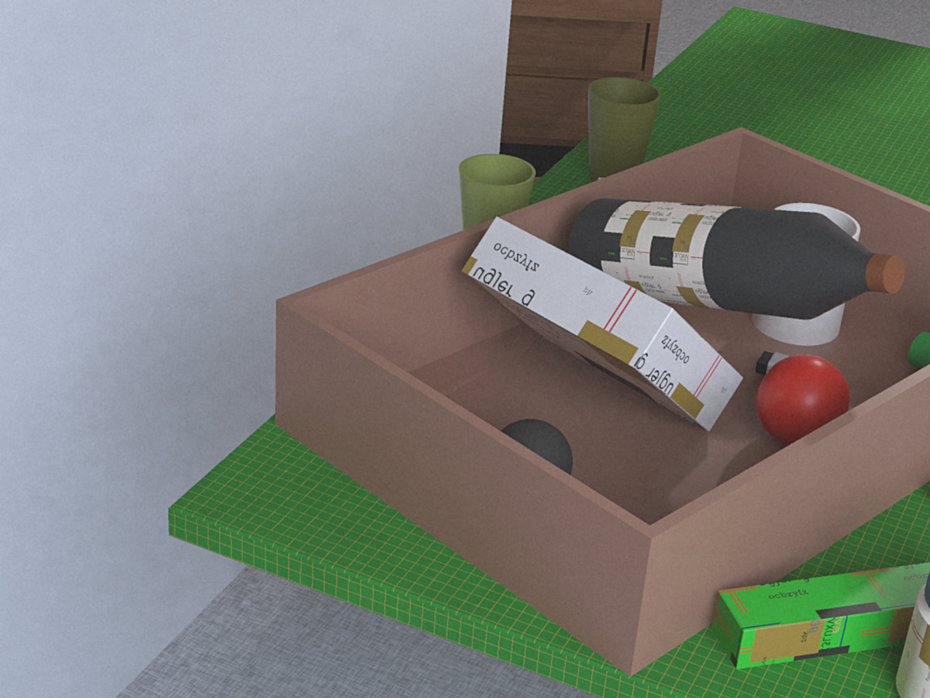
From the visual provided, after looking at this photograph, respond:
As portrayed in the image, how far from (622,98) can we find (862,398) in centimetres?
51.7

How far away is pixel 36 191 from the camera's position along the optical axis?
1606 mm

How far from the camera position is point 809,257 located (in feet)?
4.314

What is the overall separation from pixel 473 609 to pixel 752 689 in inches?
8.11

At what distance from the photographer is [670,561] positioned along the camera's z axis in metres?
1.124

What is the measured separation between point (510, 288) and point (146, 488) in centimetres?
74.1

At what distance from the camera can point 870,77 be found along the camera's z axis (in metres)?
2.181

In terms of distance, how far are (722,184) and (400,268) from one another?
447mm

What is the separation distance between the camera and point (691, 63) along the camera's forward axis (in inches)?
86.03

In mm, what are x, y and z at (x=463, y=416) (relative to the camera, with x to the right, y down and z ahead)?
(-1, 49, 1203)

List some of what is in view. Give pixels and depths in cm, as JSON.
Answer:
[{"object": "bottle", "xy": [731, 256], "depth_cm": 135.7}]

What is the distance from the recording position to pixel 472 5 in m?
2.429

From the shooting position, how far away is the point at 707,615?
1199 mm

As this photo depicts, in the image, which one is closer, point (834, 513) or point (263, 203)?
point (834, 513)

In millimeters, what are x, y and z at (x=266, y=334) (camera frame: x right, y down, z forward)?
(-255, -18, 2126)

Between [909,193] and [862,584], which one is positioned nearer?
[862,584]

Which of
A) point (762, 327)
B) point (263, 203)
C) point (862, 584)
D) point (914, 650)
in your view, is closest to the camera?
point (914, 650)

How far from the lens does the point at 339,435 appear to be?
4.356 feet
